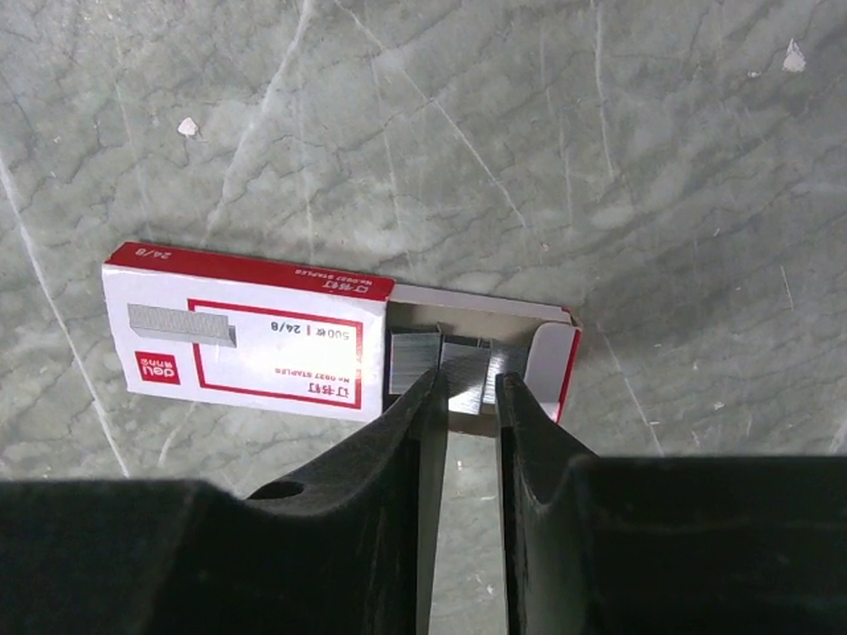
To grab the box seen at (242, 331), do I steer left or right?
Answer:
left
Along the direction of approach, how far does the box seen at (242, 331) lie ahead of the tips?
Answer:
about 6 mm
